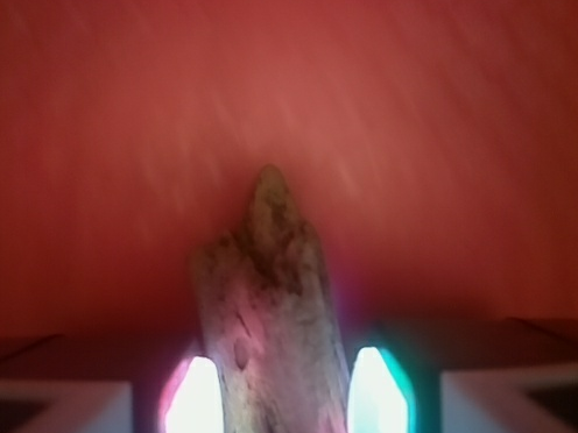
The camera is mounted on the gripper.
Range to pixel (20, 21)? (Unit: m)
0.069

depth of pixel (338, 177)
(Unit: m)
0.076

distance pixel (506, 269) and pixel (470, 59)
(Unit: m)
0.043

How far away from the viewer does pixel (197, 50) sit? (Unit: m)
0.073

